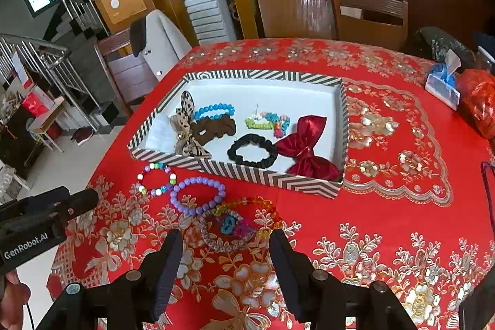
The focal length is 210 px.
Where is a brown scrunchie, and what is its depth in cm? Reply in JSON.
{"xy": [215, 128], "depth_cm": 32.7}
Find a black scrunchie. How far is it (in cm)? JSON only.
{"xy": [248, 139], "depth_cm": 29.4}
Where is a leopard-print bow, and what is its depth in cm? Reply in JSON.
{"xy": [187, 145], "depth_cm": 31.5}
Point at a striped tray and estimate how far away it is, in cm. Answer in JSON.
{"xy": [301, 184], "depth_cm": 23.0}
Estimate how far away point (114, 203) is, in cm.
31.7
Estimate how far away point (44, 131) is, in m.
1.727
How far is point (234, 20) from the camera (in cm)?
100.6
